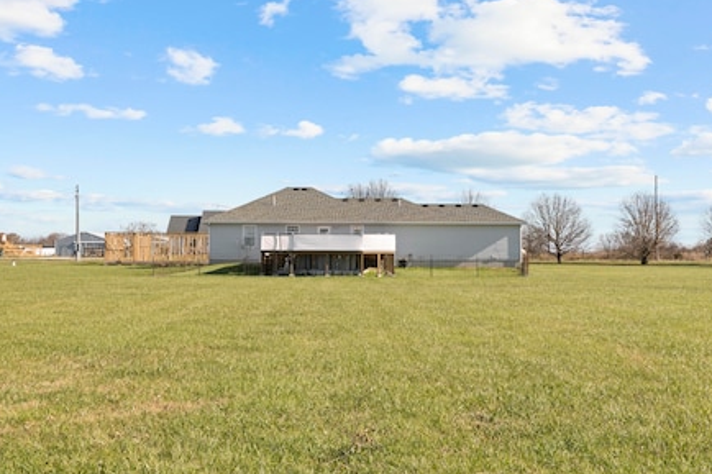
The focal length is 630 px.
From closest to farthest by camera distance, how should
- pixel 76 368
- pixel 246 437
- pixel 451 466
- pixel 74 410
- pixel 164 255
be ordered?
pixel 451 466 → pixel 246 437 → pixel 74 410 → pixel 76 368 → pixel 164 255

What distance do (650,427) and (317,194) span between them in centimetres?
4653

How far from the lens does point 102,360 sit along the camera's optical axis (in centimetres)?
856

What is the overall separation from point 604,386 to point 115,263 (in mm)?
48223

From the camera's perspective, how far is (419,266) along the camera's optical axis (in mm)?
47521

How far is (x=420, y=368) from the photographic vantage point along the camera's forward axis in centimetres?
766

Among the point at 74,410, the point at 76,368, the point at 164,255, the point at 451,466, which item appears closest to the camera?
the point at 451,466

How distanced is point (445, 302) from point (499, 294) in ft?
12.5

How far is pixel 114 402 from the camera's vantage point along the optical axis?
20.3ft

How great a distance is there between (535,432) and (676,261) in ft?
258

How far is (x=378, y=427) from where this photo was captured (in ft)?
16.7

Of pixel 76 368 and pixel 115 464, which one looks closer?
pixel 115 464

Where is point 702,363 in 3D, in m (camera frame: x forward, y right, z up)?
(7.95, 4.56, -1.66)

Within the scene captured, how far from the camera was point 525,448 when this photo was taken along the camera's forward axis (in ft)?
14.7

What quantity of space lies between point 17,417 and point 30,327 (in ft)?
22.7

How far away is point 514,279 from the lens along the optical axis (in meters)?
30.7

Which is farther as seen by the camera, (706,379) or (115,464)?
(706,379)

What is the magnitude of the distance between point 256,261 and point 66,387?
3906cm

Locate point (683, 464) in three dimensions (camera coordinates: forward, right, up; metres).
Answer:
(4.08, 2.22, -1.54)

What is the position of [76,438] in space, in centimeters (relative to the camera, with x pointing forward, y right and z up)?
(497, -216, -157)

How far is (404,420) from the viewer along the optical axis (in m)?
5.26

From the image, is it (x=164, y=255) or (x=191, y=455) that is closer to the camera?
(x=191, y=455)

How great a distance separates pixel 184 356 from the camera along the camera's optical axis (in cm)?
868
